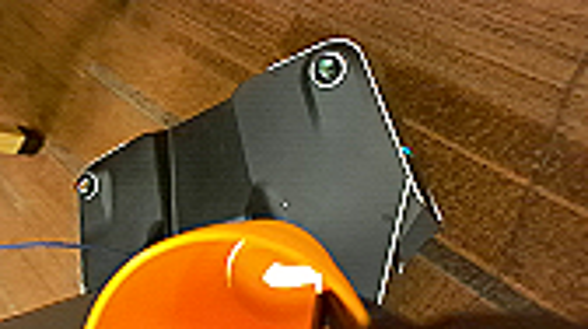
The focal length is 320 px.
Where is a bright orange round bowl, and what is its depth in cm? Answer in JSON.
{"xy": [218, 274], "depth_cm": 15.1}
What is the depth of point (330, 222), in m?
0.455
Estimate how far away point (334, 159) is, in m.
0.468
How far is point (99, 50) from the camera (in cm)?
105.9
